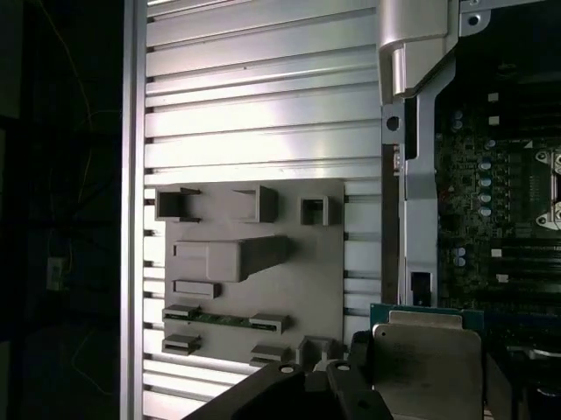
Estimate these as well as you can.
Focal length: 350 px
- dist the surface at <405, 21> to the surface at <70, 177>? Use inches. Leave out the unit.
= 66.8
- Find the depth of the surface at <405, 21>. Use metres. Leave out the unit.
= 0.185
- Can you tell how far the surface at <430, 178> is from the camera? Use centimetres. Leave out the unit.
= 19.1
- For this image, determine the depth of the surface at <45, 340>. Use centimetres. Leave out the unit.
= 161.7
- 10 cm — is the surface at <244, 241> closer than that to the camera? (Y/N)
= N
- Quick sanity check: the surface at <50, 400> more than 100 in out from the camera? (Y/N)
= N
